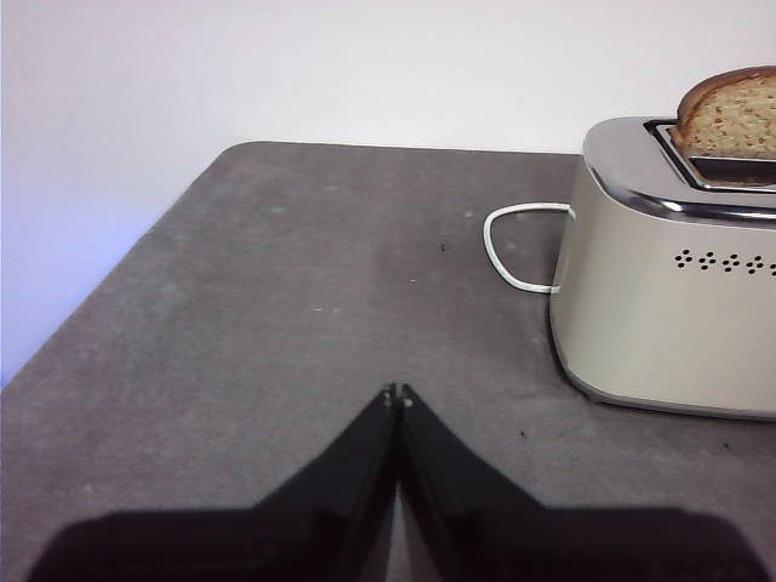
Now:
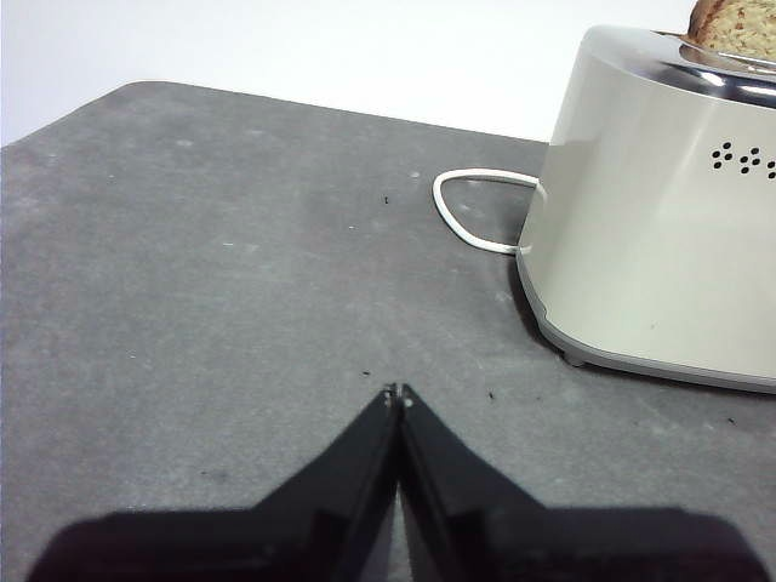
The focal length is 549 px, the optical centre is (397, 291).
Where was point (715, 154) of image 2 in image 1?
[678, 258]
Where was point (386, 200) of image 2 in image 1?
[442, 247]
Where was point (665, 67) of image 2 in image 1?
[632, 195]
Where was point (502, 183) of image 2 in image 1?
[549, 213]
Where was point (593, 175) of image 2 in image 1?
[590, 264]
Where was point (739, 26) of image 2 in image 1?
[718, 120]
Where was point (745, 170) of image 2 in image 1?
[704, 267]
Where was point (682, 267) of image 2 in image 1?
[666, 335]
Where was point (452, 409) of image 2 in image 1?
[491, 447]
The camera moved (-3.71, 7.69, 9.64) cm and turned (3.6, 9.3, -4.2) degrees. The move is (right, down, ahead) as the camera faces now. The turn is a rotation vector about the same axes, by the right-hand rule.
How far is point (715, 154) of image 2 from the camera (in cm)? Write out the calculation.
In image 1: (678, 258)
Lens distortion: small
Without the rotation = (678, 258) rotated by (-3.6, -9.3, 4.2) degrees = (574, 310)
Disparity in y = 310 - 154 = 156 px
Pixels from centre = 310 - 291 = 19 px
Depth = (focal length * move down - pixels from centre * move ahead) / disparity = (549 * 7.69 - 19 * 9.64) / 156 = (4221.81 - 183.16) / 156 = 4038.65 / 156 = 25.9 cm
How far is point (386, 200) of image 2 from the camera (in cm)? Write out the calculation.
In image 1: (442, 247)
Lens distortion: small
Without the rotation = (442, 247) rotated by (-3.6, -9.3, 4.2) degrees = (355, 282)
Disparity in y = 282 - 200 = 82 px
Pixels from centre = 282 - 291 = -9 px
Depth = (focal length * move down - pixels from centre * move ahead) / disparity = (549 * 7.69 - (-9) * 9.64) / 82 = (4221.81 - (-86.76)) / 82 = 4308.57 / 82 = 52.5 cm
